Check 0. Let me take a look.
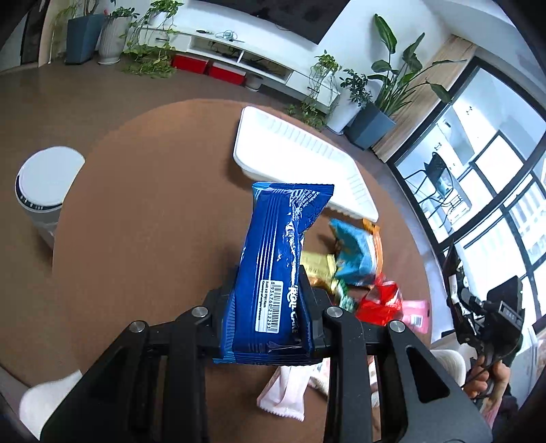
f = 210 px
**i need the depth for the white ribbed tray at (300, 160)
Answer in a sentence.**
The depth at the white ribbed tray at (300, 160) is 1.3 ft.

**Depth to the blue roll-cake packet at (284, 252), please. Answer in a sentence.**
The distance from the camera to the blue roll-cake packet at (284, 252) comes out to 0.4 ft.

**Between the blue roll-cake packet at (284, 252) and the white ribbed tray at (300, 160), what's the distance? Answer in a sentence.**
A string stretched from the blue roll-cake packet at (284, 252) to the white ribbed tray at (300, 160) would measure 1.1 ft.

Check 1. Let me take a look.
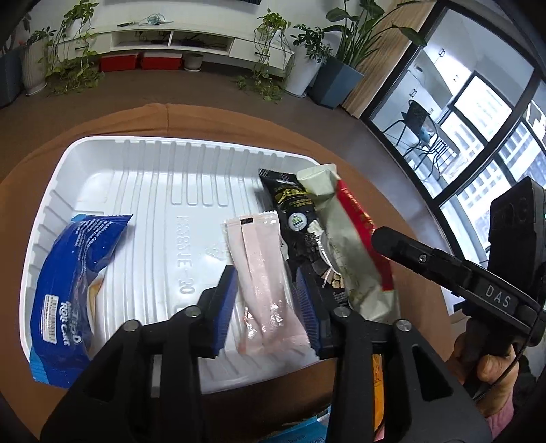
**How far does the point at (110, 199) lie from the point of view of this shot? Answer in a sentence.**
The camera is separated from the point at (110, 199) by 0.5 ft.

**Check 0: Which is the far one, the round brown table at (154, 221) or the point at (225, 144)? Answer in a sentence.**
Of the round brown table at (154, 221) and the point at (225, 144), the one sitting further away is the point at (225, 144).

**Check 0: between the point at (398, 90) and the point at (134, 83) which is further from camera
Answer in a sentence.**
Comparing how far the point at (398, 90) and the point at (134, 83) are from the camera, the farther is the point at (398, 90).

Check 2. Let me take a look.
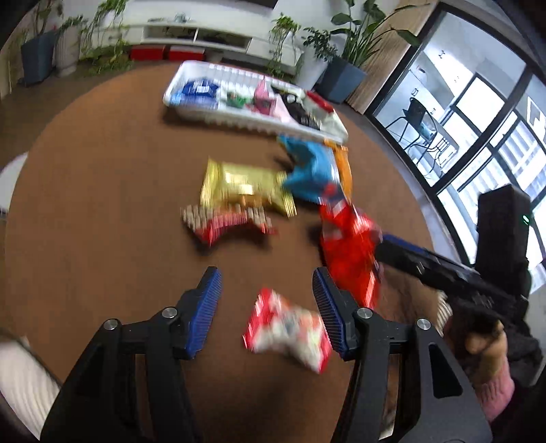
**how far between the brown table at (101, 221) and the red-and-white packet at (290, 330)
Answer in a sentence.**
A straight line from the brown table at (101, 221) to the red-and-white packet at (290, 330) would be 0.6 ft long.

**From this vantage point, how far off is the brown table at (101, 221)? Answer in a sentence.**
In camera coordinates, the brown table at (101, 221) has a depth of 0.5 ft.

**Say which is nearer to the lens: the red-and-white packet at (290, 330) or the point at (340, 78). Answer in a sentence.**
From the camera's viewpoint, the closer of the red-and-white packet at (290, 330) and the point at (340, 78) is the red-and-white packet at (290, 330).

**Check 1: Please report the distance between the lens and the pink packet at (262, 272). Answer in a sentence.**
The image puts the pink packet at (262, 272) at a depth of 0.5 ft.

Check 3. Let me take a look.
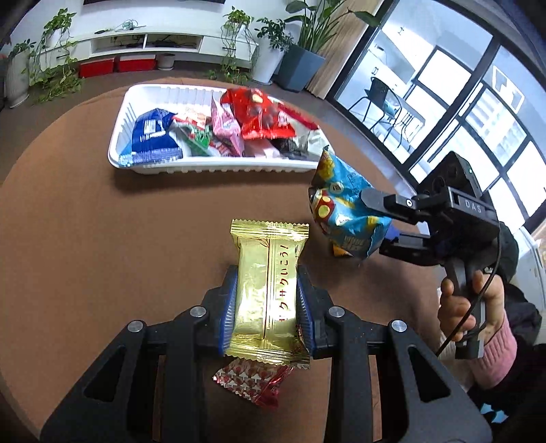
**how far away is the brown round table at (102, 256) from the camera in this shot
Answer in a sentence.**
The depth at the brown round table at (102, 256) is 0.5 ft.

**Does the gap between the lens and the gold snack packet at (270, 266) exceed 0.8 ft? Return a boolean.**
false

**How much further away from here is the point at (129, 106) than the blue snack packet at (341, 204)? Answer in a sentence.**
Taking the blue snack packet at (341, 204) as the reference, the point at (129, 106) is farther away by 0.2 ft.

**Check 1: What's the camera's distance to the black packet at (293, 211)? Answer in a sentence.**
The black packet at (293, 211) has a depth from the camera of 0.6 ft.

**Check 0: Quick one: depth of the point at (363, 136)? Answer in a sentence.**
The point at (363, 136) lies at roughly 7.8 ft from the camera.

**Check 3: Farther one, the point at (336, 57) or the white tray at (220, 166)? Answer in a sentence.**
Comparing the point at (336, 57) with the white tray at (220, 166), the object at greater depth is the point at (336, 57).

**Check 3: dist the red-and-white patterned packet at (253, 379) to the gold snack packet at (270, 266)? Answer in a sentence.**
The distance of the red-and-white patterned packet at (253, 379) from the gold snack packet at (270, 266) is about 0.3 ft.

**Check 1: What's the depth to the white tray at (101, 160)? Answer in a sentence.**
The z-distance from the camera to the white tray at (101, 160) is 0.5 ft.

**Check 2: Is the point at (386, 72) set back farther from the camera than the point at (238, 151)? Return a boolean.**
true

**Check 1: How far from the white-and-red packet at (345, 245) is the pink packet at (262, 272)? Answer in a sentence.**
The Euclidean distance from the pink packet at (262, 272) to the white-and-red packet at (345, 245) measures 0.3 ft.

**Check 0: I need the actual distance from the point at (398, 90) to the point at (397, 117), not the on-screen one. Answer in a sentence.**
The distance separating the point at (398, 90) and the point at (397, 117) is roughly 1.7 ft.

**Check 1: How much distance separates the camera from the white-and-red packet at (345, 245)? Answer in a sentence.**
The white-and-red packet at (345, 245) is at a depth of 0.6 ft.

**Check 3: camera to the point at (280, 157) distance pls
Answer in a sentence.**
Measured from the camera, the point at (280, 157) is 1.0 ft away.

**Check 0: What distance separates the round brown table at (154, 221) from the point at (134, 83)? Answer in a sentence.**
From the round brown table at (154, 221) to the point at (134, 83) it is 5.8 ft.

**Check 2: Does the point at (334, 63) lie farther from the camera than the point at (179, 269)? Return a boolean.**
true

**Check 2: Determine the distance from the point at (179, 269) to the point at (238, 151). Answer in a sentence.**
Between the point at (179, 269) and the point at (238, 151), the distance is 0.5 ft.

